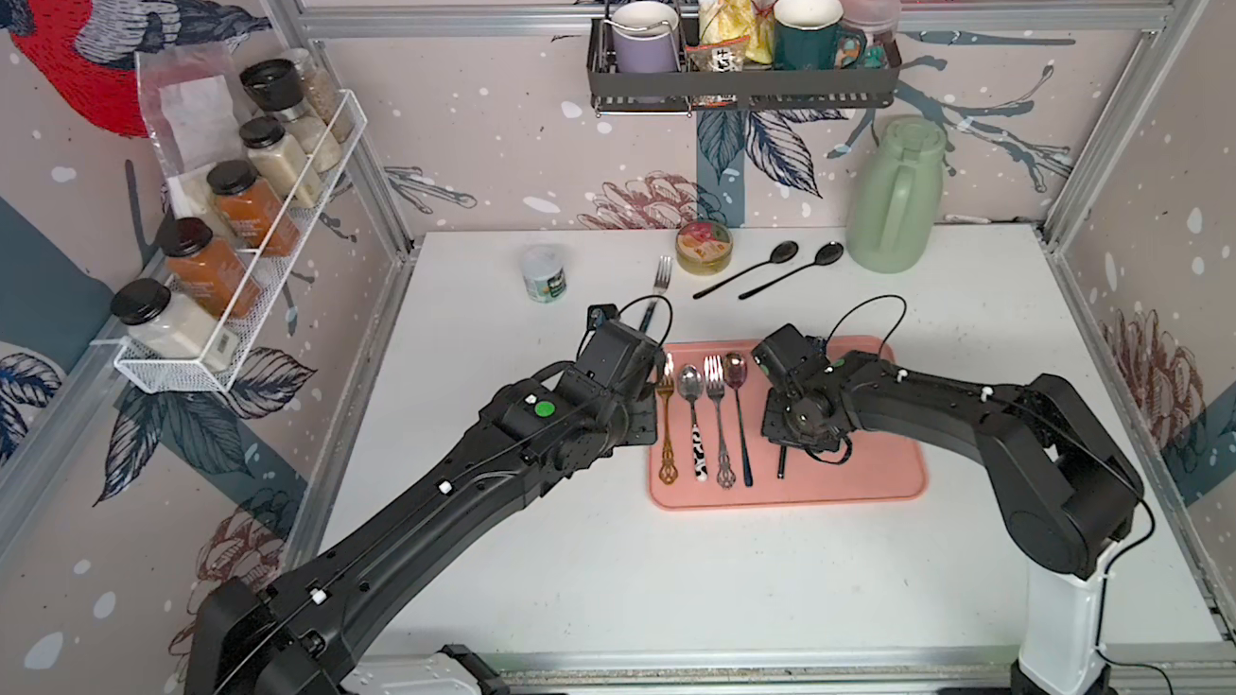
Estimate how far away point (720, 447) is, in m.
0.965
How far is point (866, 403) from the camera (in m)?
0.670
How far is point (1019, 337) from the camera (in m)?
1.096
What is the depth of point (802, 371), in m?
0.776
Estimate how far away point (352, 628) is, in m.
0.415
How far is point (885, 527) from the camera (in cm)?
89.5
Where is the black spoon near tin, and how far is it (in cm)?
(787, 250), 120.3 cm
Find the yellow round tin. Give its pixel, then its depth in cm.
(704, 248), 117.0 cm
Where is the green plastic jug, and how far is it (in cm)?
(890, 218), 103.1 cm
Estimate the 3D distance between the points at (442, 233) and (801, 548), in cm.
82.9
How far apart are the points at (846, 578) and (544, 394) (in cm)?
50.5
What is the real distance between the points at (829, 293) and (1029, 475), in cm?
66.5
